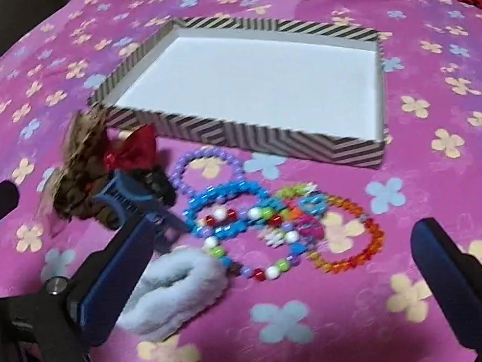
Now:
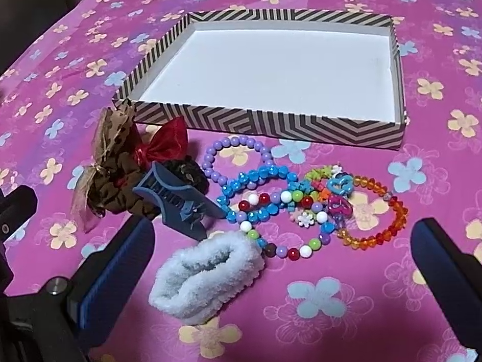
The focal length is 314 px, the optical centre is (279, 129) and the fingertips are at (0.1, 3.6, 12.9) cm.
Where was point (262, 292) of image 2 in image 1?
[225, 312]
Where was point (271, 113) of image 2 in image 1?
[244, 125]
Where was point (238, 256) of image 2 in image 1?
[199, 274]
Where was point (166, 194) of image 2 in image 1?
[130, 204]
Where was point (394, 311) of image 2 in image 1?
[364, 339]
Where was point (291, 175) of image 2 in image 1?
[262, 191]
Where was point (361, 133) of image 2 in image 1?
[339, 150]
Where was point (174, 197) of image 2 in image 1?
[138, 207]
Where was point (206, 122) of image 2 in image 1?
[178, 131]
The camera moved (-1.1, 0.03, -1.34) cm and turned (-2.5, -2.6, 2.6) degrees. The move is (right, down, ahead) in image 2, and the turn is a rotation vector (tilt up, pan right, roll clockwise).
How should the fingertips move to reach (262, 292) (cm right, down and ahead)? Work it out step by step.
In image 1: (225, 312)
Lens distortion: too large to triangulate
Depth ≈ 21.1 cm
Right of the camera ≈ -1.3 cm
Down from the camera ≈ 12.1 cm
From the fingertips = (right, down, depth) - fingertips = (-1.3, 12.1, 21.1) - (0.1, 3.6, 12.9) = (-1.4, 8.5, 8.2) cm
If I closed now, would that point be between the fingertips? no
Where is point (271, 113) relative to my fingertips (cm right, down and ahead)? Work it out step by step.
In image 1: (244, 125)
Lens distortion: small
With the camera's turn undone = (244, 125) rotated by (2.5, 2.6, -2.6) degrees = (258, 113)
Parallax in x = 258 - 271 = -13 px
Pixels from centre = 258 - 279 = -21 px
Depth = (focal length * move right - pixels from centre * move ahead) / parallax = (314 * (-1.1) - (-21) * (-1.34)) / (-13) = (-345.4 - 28.14) / (-13) = -373.54 / (-13) = 28.7 cm
Right of the camera = (x - centre x) * depth / focal length = (271 - 279) * 28.7 / 314 = -0.7 cm
Down from the camera = (y - centre y) * depth / focal length = (113 - 129) * 28.7 / 314 = -1.5 cm
From the fingertips = (right, down, depth) - fingertips = (-0.7, -1.5, 28.7) - (0.1, 3.6, 12.9) = (-0.8, -5.1, 15.8) cm
If I closed now, would that point be between the fingertips? no
